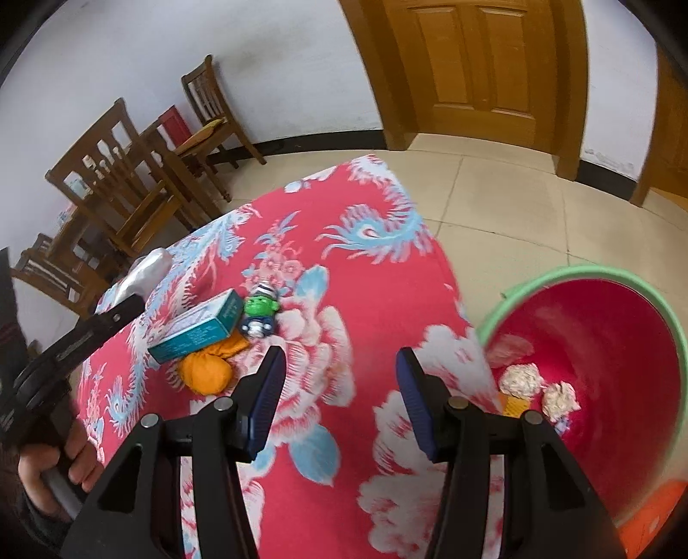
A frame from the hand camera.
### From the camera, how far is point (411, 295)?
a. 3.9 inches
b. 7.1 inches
b

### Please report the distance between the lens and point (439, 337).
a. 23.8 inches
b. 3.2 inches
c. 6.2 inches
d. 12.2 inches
c

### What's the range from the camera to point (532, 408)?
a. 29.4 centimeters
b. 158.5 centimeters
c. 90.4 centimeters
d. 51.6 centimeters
a

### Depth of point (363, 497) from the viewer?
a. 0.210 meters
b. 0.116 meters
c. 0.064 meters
b

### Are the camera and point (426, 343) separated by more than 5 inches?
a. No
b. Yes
b

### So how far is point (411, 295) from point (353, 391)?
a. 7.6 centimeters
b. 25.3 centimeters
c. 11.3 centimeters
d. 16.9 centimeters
a

